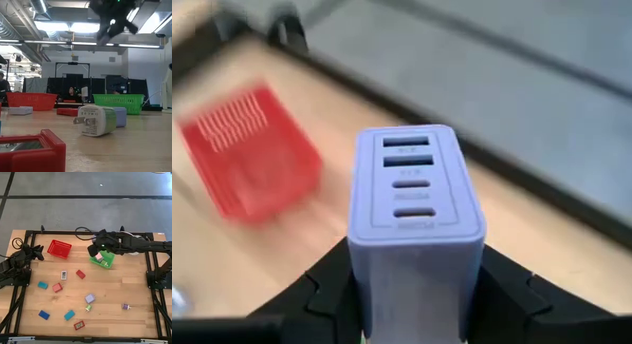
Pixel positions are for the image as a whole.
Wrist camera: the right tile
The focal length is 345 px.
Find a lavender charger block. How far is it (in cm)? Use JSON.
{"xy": [415, 228], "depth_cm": 7.0}
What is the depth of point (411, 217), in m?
0.072
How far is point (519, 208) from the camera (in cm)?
37.9
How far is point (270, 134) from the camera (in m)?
0.443
